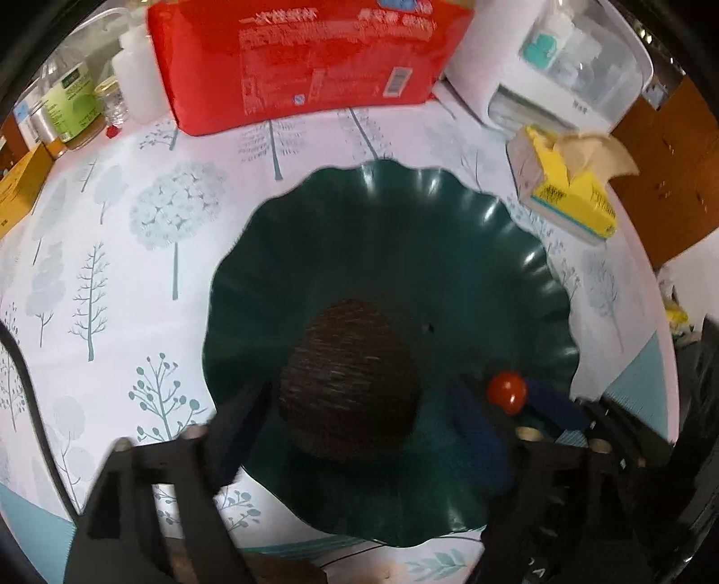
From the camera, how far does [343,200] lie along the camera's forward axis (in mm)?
169

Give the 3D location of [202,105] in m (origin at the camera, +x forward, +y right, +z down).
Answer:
(0.157, -0.128, -0.164)

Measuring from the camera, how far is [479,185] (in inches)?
8.83

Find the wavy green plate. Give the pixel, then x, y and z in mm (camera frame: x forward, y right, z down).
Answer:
(405, 189), at (181, 33, -81)

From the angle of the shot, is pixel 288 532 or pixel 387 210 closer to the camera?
pixel 288 532

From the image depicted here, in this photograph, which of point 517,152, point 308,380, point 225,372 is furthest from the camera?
point 517,152

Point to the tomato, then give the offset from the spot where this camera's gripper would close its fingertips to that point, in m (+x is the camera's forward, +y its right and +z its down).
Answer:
(507, 392), offset (0.005, 0.085, 0.016)

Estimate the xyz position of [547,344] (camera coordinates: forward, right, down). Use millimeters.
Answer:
(163, 136, 29)

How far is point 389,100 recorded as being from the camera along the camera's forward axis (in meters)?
0.236

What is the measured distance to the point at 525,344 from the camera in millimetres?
167

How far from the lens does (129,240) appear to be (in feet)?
0.495

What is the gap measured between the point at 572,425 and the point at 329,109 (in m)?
0.325

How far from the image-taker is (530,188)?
21.1 centimetres

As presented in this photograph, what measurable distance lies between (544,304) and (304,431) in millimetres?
182

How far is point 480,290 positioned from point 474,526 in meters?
0.151

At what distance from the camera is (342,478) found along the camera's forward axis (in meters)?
0.121

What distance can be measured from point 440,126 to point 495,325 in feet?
0.735

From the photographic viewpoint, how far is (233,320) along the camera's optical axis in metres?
0.128

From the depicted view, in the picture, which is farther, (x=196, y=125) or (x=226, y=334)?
(x=196, y=125)
